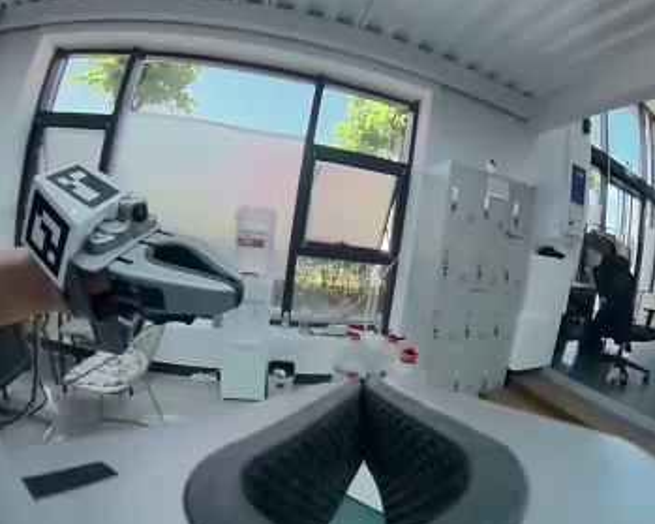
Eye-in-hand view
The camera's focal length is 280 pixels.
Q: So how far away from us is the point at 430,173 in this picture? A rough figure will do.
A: 2.82m
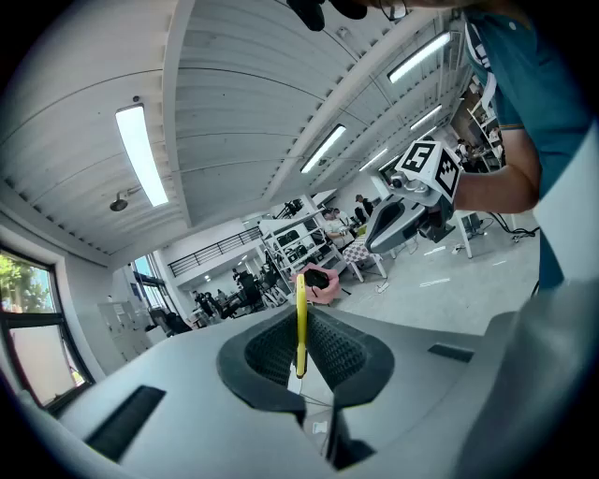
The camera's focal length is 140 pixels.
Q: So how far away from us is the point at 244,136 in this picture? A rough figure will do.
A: 2.21m
